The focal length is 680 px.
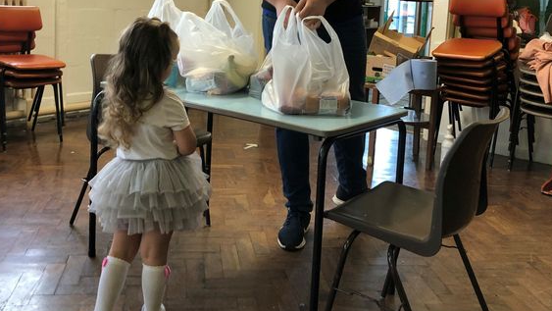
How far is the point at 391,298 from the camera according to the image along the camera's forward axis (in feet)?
7.99

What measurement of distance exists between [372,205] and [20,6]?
342 centimetres

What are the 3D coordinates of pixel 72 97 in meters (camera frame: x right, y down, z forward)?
(-1.62, -0.46, 5.39)

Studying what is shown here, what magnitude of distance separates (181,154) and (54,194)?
5.30 feet

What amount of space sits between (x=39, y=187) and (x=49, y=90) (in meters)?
1.88

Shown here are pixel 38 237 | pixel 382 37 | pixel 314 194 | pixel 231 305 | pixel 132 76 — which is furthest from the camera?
pixel 382 37

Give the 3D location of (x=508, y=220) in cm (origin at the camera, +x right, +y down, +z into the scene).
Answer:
(113, 31, 336)

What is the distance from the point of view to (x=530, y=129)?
4.43 metres

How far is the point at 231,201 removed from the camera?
341cm

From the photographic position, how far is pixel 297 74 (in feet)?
6.80

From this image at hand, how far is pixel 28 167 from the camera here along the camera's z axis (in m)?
3.87

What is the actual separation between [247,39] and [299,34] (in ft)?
1.33

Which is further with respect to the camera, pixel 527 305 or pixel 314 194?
pixel 314 194

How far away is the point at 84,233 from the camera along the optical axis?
9.47ft

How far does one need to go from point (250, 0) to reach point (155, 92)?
4704mm

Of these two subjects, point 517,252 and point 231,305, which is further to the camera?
point 517,252

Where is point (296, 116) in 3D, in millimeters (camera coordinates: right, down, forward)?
(62, -119, 2074)

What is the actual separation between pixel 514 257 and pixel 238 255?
45.1 inches

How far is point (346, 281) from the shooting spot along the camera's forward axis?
101 inches

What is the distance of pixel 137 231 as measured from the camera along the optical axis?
6.51 feet

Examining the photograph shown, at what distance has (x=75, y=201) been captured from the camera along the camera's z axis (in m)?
3.31

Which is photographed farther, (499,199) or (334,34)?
(499,199)

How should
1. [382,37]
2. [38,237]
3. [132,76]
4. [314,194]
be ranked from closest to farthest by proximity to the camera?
[132,76], [38,237], [314,194], [382,37]
